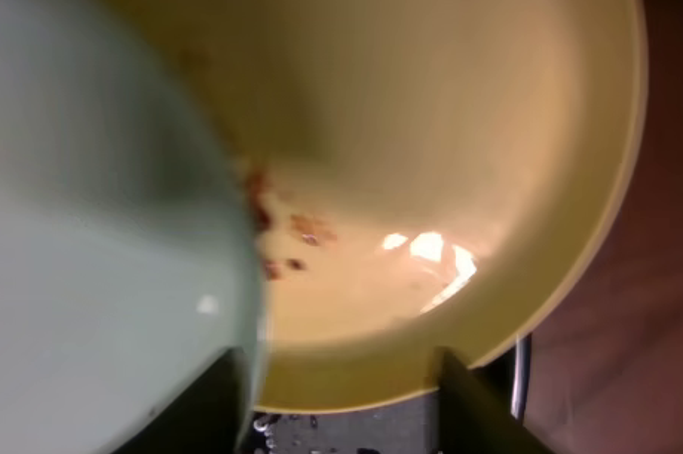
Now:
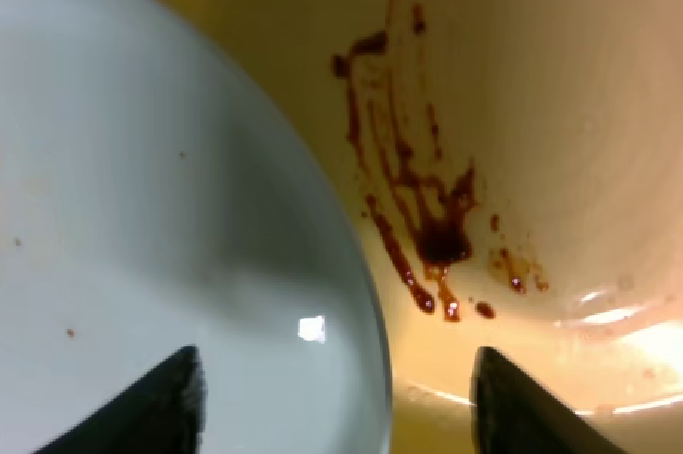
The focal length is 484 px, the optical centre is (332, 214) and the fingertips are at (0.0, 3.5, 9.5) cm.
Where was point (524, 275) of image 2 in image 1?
[313, 231]
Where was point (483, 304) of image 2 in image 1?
[293, 260]
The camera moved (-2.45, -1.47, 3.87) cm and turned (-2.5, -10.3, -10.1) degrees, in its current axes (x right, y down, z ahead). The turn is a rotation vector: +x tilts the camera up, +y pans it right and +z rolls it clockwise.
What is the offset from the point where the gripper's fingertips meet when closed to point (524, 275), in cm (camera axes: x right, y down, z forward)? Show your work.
In image 1: (313, 231)
Lens distortion: small
Corrected for the turn = (313, 231) rotated by (2.5, 10.3, 10.1) degrees = (399, 214)
Parallax in x = 399 - 524 = -125 px
Pixels from centre = 399 - 332 = 67 px
Depth = (focal length · move right - pixels from centre · move ahead) / parallax = (484 · (-2.45) - 67 · 3.87) / (-125) = (-1185.8 - 259.29) / (-125) = -1445.09 / (-125) = 11.6 cm
Right of the camera = (x - centre x) · depth / focal length = (524 - 332) · 11.6 / 484 = 4.6 cm
Down from the camera = (y - centre y) · depth / focal length = (275 - 214) · 11.6 / 484 = 1.5 cm
From the fingertips = (right, down, depth) - fingertips = (4.6, 1.5, 11.6) - (0.0, 3.5, 9.5) = (4.6, -2.0, 2.1) cm
Between the fingers? no
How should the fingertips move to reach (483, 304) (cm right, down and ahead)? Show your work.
In image 1: (293, 260)
Lens distortion: small
Corrected for the turn = (293, 260) rotated by (2.5, 10.3, 10.1) degrees = (374, 239)
Parallax in x = 374 - 483 = -109 px
Pixels from centre = 374 - 332 = 42 px
Depth = (focal length · move right - pixels from centre · move ahead) / parallax = (484 · (-2.45) - 42 · 3.87) / (-109) = (-1185.8 - 162.54) / (-109) = -1348.34 / (-109) = 12.4 cm
Right of the camera = (x - centre x) · depth / focal length = (483 - 332) · 12.4 / 484 = 3.9 cm
Down from the camera = (y - centre y) · depth / focal length = (304 - 214) · 12.4 / 484 = 2.3 cm
From the fingertips = (right, down, depth) - fingertips = (3.9, 2.3, 12.4) - (0.0, 3.5, 9.5) = (3.9, -1.2, 2.9) cm
Between the fingers? no
